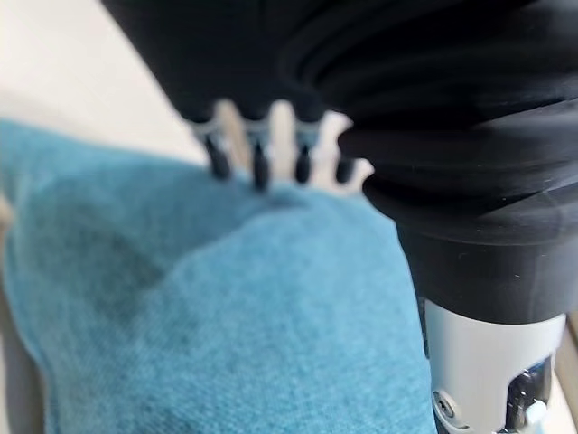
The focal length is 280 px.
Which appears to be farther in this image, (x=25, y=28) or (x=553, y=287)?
(x=25, y=28)

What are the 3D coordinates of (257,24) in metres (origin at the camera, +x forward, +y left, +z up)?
(0.062, 0.008, 0.045)

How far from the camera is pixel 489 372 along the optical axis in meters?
0.077

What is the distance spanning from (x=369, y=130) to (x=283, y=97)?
37 millimetres

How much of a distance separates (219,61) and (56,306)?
0.121 meters

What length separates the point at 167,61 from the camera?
2.97 inches

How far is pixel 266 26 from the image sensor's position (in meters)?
0.062

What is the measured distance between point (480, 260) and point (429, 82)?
0.040m

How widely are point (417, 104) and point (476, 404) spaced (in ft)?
0.279

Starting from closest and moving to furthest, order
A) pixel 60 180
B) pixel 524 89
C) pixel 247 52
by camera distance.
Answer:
pixel 524 89 → pixel 247 52 → pixel 60 180

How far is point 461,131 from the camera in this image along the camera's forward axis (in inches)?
2.01

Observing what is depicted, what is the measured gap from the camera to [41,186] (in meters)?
0.138

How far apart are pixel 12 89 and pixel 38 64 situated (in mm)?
25

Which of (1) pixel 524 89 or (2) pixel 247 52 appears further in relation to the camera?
(2) pixel 247 52

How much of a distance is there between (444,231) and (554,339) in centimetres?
4.3

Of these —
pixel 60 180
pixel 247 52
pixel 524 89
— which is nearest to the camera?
pixel 524 89

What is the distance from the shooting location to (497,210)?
56mm

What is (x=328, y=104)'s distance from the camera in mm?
70

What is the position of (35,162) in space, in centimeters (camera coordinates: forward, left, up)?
(14.3, 13.1, 3.6)

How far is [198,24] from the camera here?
64mm

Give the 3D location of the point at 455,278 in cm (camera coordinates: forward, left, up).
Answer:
(7.0, -3.9, -1.1)

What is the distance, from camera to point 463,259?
6.6 centimetres

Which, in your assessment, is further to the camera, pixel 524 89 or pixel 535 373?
pixel 535 373
